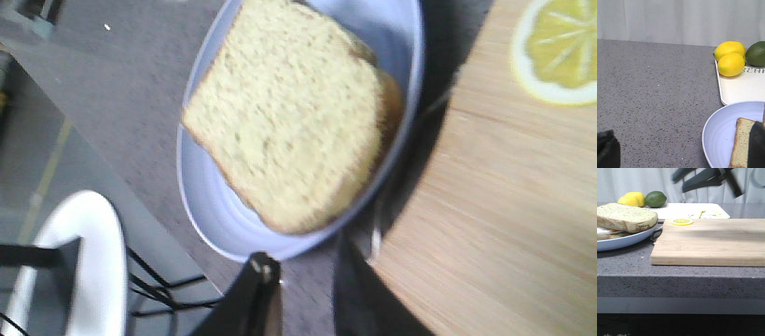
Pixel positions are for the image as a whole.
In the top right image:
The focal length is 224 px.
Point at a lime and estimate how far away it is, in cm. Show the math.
Location: (760, 54)
Opposite edges: (761, 41), (761, 67)
Size in pixels = 67 - 41 = 26 px
True size ~ 6.7 cm
Depth = focal length * true size / size in pixels = 224 * 6.7 / 26 = 57.7 cm
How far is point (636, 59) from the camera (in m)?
0.630
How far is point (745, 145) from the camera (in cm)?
33.7
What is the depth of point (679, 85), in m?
0.521
